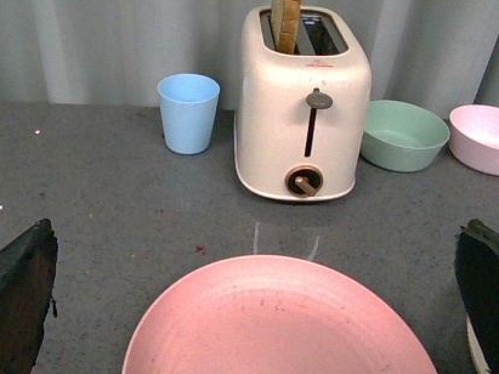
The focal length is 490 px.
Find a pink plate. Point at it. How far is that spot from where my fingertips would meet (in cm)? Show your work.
Where the fingertips would meet: at (253, 238), depth ~ 10.2 cm
Pink plate: at (257, 335), depth ~ 40.5 cm
Ahead = object depth - fingertip depth = 40.5 - 10.2 = 30.3 cm
Right of the fingertips ~ 3.1 cm
Down from the fingertips ~ 14.6 cm
Distance = sqrt(ahead**2 + right**2 + down**2) = sqrt(30.3**2 + 3.1**2 + 14.6**2) = 33.8 cm
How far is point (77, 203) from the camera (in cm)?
53.7
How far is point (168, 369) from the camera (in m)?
0.374
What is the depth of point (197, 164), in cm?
61.1
